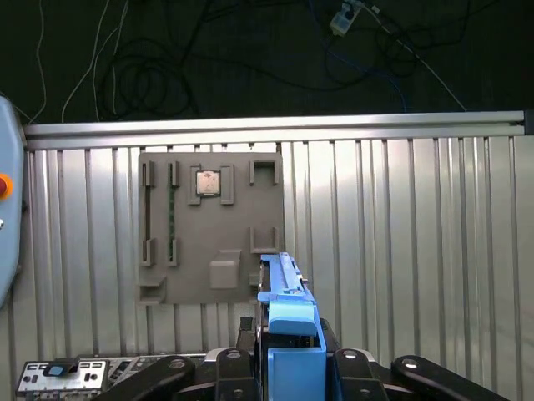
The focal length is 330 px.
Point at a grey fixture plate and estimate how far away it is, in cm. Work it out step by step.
Pixel: (209, 251)
Endpoints: (209, 152), (209, 303)
Apparent size = 303 − 152 = 151 px
Real size ≈ 21.9 cm
Distance from the camera = focal length × real size ÷ apparent size = 330 × 21.9 ÷ 151 = 47.9 cm
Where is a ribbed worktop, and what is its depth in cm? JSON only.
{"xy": [400, 251], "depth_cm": 49.8}
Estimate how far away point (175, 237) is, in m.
0.473
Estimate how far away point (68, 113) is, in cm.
131.6
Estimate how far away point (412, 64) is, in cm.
135.0
